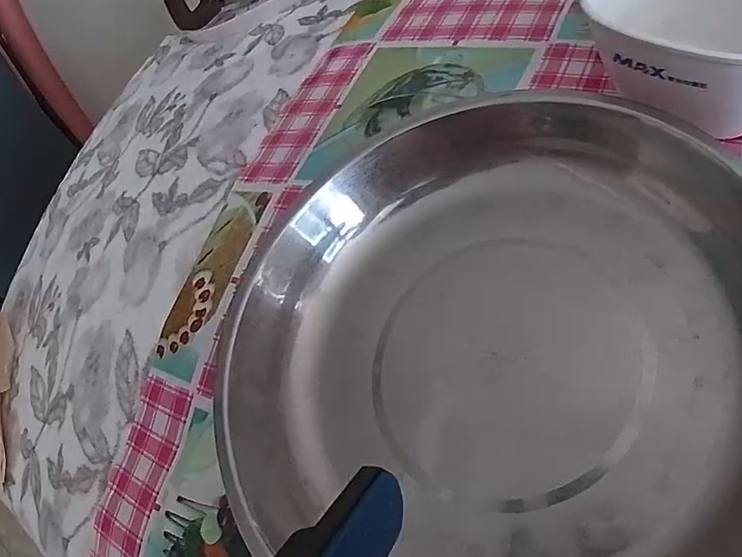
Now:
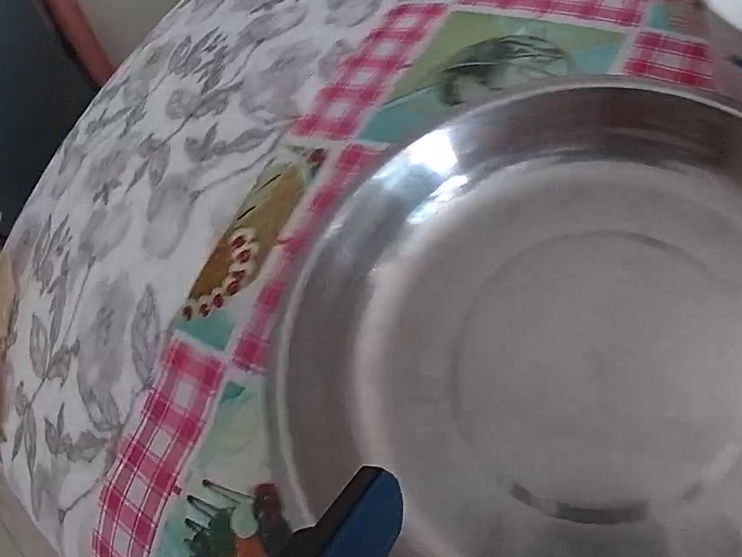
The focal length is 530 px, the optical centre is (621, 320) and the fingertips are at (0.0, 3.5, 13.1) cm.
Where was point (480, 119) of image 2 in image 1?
[387, 149]
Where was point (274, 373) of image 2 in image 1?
[221, 399]
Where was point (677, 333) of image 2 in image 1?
[574, 327]
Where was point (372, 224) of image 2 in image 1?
[299, 256]
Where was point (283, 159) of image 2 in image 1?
[234, 204]
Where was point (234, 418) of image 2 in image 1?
[201, 440]
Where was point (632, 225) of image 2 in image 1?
[532, 231]
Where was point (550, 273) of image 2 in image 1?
[457, 283]
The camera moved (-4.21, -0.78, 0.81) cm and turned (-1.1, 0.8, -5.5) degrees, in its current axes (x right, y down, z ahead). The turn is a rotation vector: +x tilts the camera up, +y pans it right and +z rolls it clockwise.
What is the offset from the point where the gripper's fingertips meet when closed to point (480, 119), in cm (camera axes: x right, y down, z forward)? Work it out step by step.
Same point in image 1: (387, 149)
Lens distortion: too large to triangulate
Depth by eye: about 20.2 cm
Right of the camera: about -5.8 cm
Down from the camera: about -8.3 cm
From the fingertips = (right, down, depth) - fingertips = (-5.8, -8.3, 20.2) - (0.0, 3.5, 13.1) = (-5.8, -11.8, 7.1) cm
Between the fingers? no
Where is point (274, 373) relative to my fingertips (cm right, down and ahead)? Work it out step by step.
Same point in image 1: (221, 399)
Lens distortion: too large to triangulate
Depth by eye: about 15.0 cm
Right of the camera: about -11.7 cm
Down from the camera: about 1.8 cm
From the fingertips = (right, down, depth) - fingertips = (-11.7, 1.8, 15.0) - (0.0, 3.5, 13.1) = (-11.7, -1.7, 1.9) cm
Between the fingers? no
